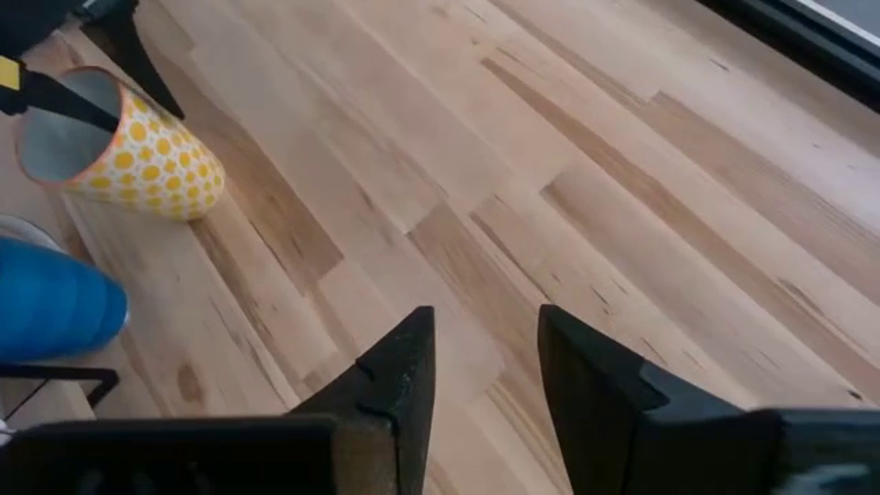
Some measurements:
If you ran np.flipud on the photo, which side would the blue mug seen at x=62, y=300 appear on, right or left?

left

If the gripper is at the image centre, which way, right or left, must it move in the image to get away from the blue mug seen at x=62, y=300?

right

